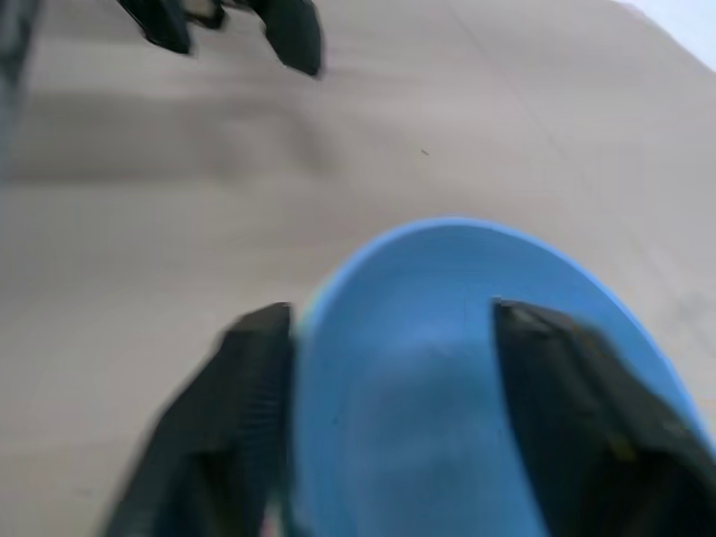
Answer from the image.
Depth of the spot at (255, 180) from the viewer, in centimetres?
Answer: 25.8 centimetres.
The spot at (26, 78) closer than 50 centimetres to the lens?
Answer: Yes.
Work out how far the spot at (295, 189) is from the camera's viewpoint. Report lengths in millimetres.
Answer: 263 millimetres.
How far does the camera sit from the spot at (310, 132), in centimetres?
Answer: 29.4 centimetres.
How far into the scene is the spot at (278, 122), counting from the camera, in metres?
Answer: 0.289 metres.
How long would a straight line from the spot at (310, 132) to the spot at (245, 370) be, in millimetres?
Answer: 249 millimetres.
